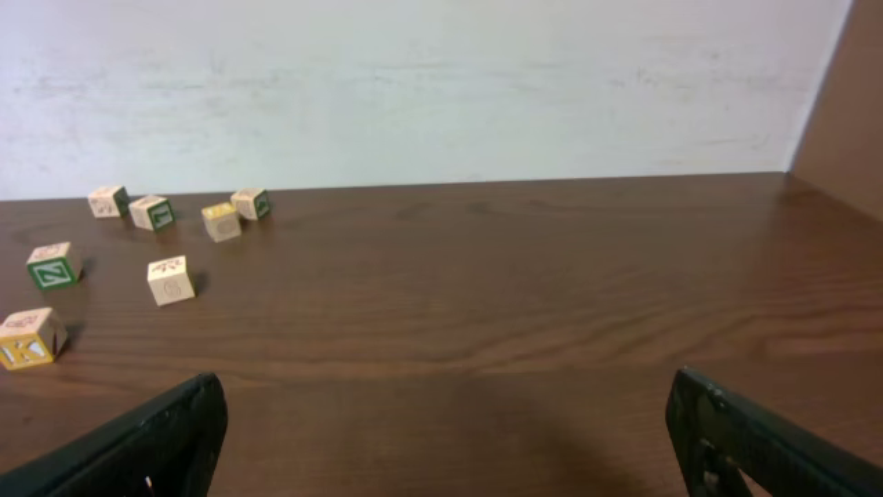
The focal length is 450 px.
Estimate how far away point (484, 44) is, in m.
0.534
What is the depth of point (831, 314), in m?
0.380
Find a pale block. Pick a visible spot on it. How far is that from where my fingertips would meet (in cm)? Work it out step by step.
Where the fingertips would meet: pixel (436, 411), depth: about 9.5 cm
Pale block: pixel (170, 283), depth: about 38.1 cm
Ahead = object depth - fingertip depth = 38.1 - 9.5 = 28.6 cm
Right of the fingertips: about -22.8 cm
Down from the fingertips: about -0.3 cm
Straight-line distance = sqrt(ahead^2 + right^2 + down^2) = sqrt(28.6^2 + (-22.8)^2 + (-0.3)^2) = 36.6 cm
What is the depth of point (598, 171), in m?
0.635
